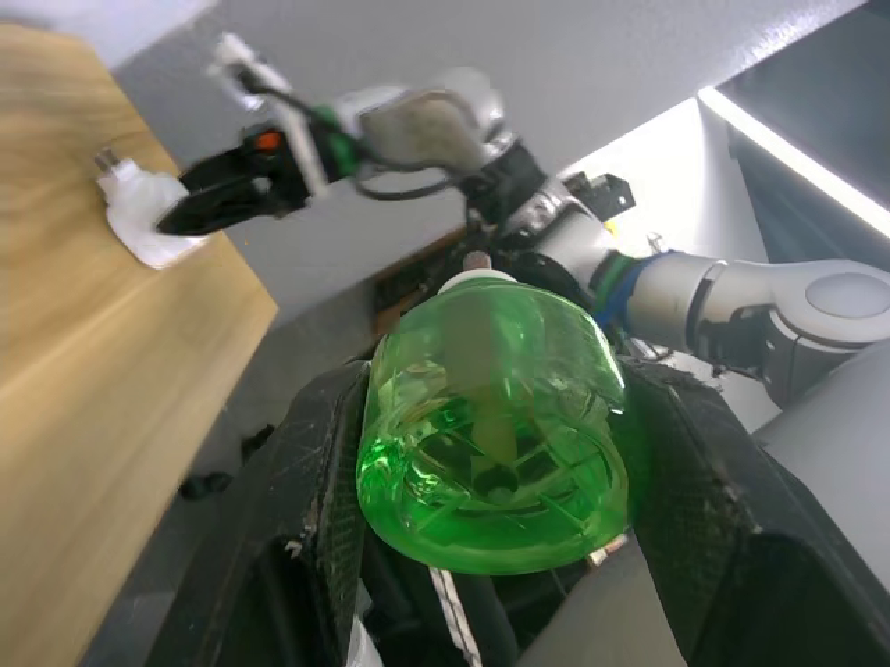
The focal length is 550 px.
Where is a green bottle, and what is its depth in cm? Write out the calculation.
Pixel: (492, 473)
Endpoints: (365, 421), (612, 421)
Size in the image = 612 - 365 = 247 px
Actual size ~ 3.5 cm
Depth = focal length * actual size / size in the image = 550 * 3.5 / 247 = 7.8 cm
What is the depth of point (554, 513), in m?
0.083
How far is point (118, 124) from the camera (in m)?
0.466
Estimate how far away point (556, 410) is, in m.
0.073
